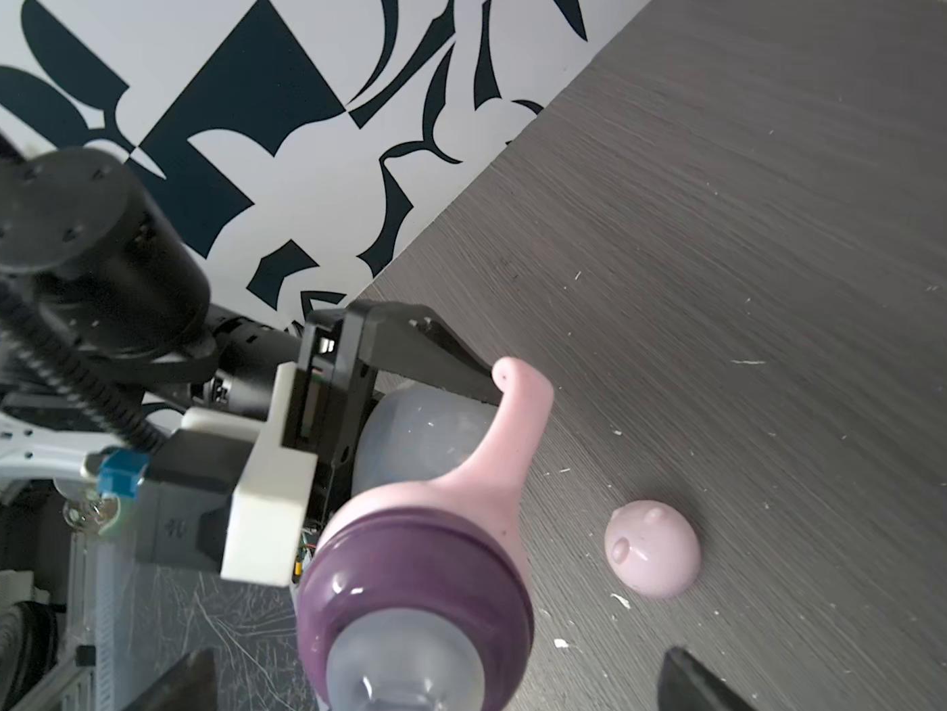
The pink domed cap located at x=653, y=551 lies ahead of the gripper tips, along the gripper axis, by 185 millimetres.
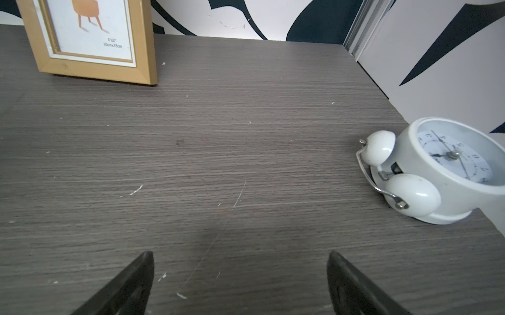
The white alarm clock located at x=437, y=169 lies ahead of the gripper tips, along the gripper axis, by 58 millimetres.
